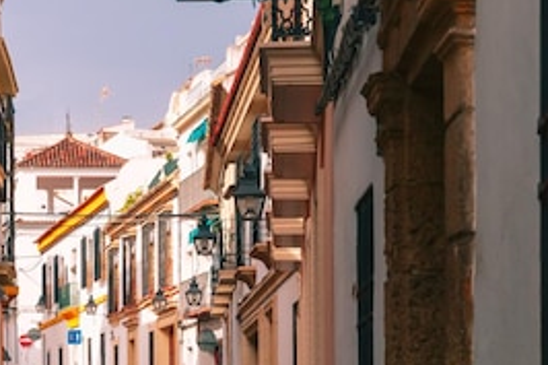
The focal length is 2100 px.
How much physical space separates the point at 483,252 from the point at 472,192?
9.9 inches

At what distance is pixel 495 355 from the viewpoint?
20.8 feet

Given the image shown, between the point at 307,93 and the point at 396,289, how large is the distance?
6.31 metres

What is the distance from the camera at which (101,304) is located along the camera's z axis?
64821 millimetres

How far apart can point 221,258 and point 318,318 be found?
841 inches

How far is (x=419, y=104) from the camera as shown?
8484 millimetres

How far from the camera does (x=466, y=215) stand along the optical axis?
6773mm

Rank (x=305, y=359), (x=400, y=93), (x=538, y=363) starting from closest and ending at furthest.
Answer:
1. (x=538, y=363)
2. (x=400, y=93)
3. (x=305, y=359)

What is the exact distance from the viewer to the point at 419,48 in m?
7.76

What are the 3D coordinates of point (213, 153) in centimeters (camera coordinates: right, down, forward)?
(-103, -49, 3546)

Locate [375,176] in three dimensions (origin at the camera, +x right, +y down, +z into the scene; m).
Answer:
(0.47, -0.03, 9.72)

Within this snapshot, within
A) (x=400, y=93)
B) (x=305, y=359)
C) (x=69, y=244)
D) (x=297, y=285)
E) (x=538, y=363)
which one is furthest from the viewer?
(x=69, y=244)

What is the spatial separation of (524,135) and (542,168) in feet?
1.05

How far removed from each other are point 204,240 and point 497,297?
30358 millimetres

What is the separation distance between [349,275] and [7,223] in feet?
87.0

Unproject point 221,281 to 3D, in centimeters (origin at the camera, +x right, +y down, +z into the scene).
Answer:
(-91, 171, 3631)

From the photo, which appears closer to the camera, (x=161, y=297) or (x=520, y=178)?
(x=520, y=178)

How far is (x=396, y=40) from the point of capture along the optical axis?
27.0 feet

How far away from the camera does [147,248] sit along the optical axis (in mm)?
54406

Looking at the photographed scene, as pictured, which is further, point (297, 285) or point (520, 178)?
point (297, 285)

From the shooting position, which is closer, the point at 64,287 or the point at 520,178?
the point at 520,178

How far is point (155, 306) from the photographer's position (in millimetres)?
53232

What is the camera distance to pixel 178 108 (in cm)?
5566
